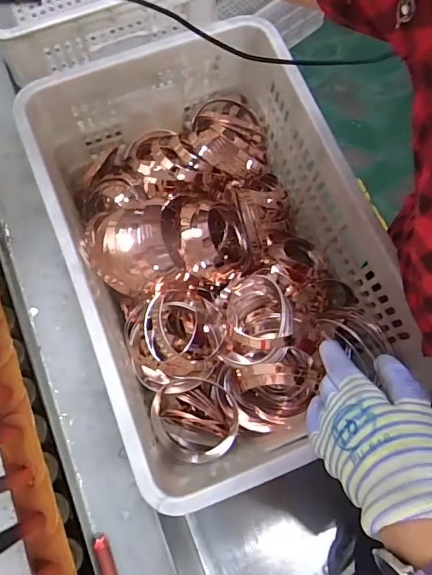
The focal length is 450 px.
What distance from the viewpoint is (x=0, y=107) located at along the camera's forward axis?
2.291ft

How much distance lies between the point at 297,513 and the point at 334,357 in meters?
0.436

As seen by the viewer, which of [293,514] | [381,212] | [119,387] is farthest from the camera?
[381,212]

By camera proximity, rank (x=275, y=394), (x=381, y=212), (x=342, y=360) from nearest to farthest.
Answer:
(x=342, y=360), (x=275, y=394), (x=381, y=212)

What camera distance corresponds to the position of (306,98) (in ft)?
1.797

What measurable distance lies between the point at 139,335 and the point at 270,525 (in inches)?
14.60

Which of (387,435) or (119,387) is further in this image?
(119,387)

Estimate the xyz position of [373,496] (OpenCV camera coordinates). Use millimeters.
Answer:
(104, 139, 307)

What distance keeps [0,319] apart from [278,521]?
509 millimetres

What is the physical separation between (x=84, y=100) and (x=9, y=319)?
31.8 cm

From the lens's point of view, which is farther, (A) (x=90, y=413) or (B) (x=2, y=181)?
(B) (x=2, y=181)

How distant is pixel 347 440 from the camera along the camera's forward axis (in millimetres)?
335

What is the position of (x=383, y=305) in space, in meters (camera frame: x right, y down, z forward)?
(0.206, 0.022, 0.562)

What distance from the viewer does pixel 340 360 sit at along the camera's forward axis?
377 mm

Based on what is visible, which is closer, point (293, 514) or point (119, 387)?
point (119, 387)

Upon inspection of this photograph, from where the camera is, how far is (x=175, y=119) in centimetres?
71.3

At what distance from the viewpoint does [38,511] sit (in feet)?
1.684

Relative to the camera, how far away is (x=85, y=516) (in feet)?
1.764

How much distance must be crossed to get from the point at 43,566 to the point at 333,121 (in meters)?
1.571

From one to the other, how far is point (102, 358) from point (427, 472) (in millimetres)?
312

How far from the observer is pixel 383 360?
38.3cm

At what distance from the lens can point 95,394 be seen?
57.5 centimetres

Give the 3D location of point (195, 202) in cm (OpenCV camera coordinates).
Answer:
(-2.9, -12.1, 62.9)
